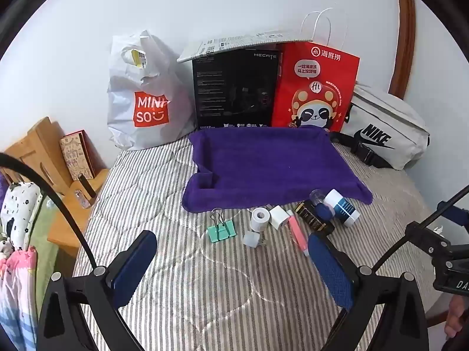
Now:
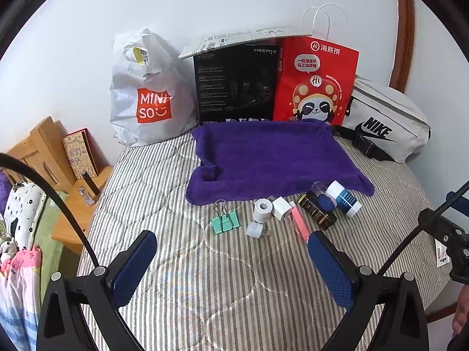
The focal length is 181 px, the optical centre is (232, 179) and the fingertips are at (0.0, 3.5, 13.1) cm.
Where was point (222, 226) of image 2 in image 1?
[218, 235]
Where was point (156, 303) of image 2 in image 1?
[151, 311]
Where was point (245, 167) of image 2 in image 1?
[242, 175]
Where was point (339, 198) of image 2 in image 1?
[337, 207]
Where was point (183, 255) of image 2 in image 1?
[179, 264]
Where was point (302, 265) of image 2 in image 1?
[299, 275]
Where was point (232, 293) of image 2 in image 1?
[228, 303]
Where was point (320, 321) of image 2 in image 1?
[317, 331]
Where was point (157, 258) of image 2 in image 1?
[152, 266]
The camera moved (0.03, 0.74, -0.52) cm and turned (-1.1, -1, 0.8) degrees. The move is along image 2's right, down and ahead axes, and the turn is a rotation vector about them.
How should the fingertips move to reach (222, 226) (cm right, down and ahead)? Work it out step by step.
Match in image 1: (218, 235)
Lens distortion: small
Without the rotation = (218, 235) rotated by (1.1, 1, -0.8) degrees = (222, 231)
Parallax in y = 231 - 226 = 5 px, too small to triangulate
Depth ≈ 28.0 cm
Right of the camera ≈ -1.6 cm
Down from the camera ≈ 7.5 cm
Offset = (right, down, depth) - fingertips = (-1.6, 7.5, 28.0) - (0.0, 3.5, 13.1) = (-1.6, 4.0, 14.9) cm
Would the fingertips close on that exact spot? no
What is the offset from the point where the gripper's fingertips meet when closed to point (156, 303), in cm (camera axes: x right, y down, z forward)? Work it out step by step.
Match in image 1: (151, 311)
Lens distortion: too large to triangulate
Depth ≈ 19.7 cm
Right of the camera ≈ -10.8 cm
Down from the camera ≈ 17.7 cm
Offset = (right, down, depth) - fingertips = (-10.8, 17.7, 19.7) - (0.0, 3.5, 13.1) = (-10.8, 14.2, 6.6) cm
Would the fingertips close on that exact spot? no
